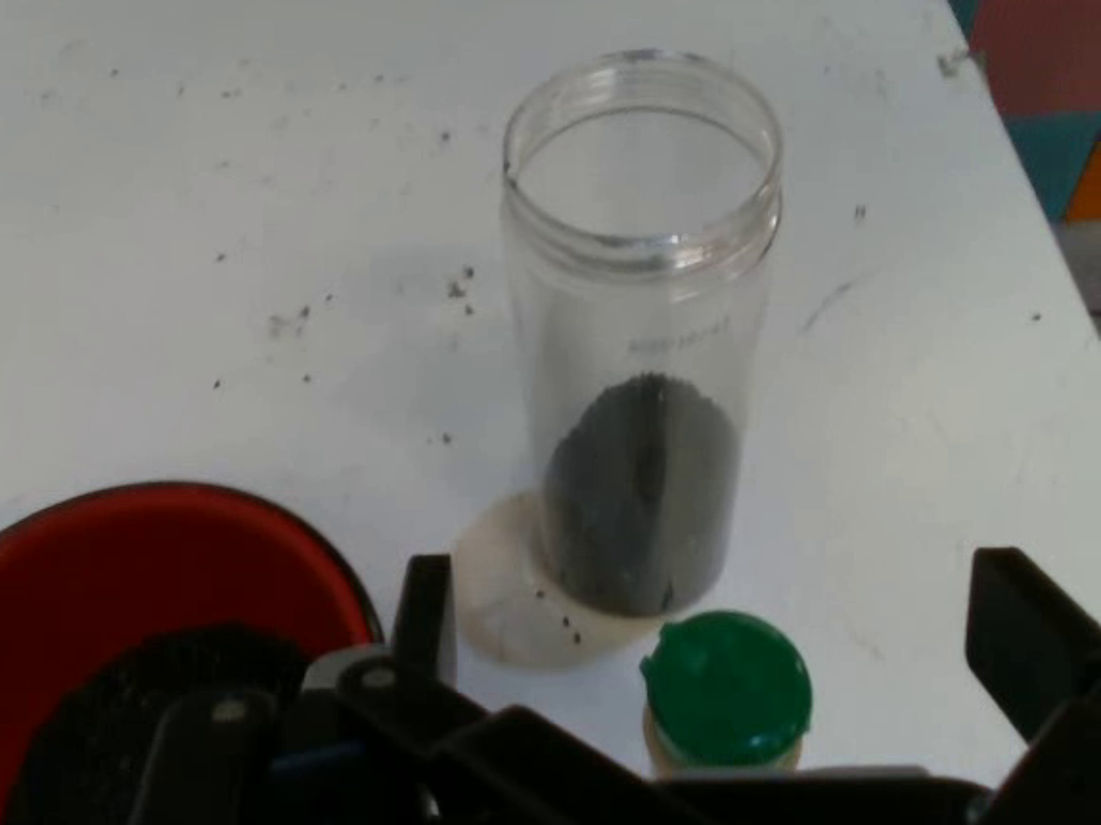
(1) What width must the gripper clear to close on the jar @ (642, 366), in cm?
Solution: Close to 6.0 cm.
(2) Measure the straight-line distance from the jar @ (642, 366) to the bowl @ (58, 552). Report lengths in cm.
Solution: Around 19.5 cm.
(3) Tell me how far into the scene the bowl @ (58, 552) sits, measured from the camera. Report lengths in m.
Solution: The camera is 0.356 m from the bowl @ (58, 552).
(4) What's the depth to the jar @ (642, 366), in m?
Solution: 0.271 m, roughly.
